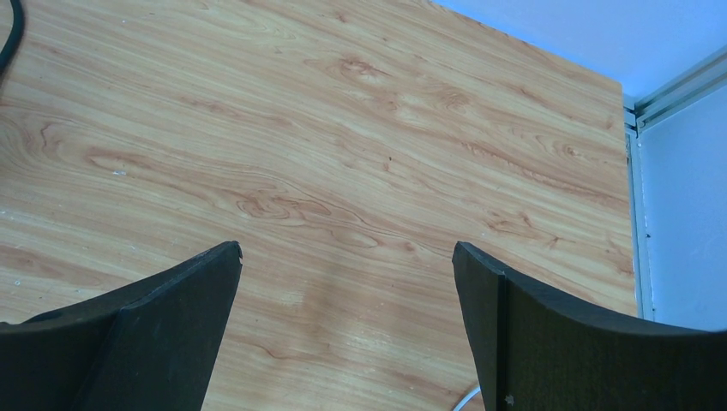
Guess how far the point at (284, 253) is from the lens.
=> 316 millimetres
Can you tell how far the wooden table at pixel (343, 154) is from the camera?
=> 364 millimetres
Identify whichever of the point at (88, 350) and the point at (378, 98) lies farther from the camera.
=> the point at (378, 98)
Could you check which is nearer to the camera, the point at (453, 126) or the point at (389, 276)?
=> the point at (389, 276)
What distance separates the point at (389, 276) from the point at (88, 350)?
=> 278 millimetres
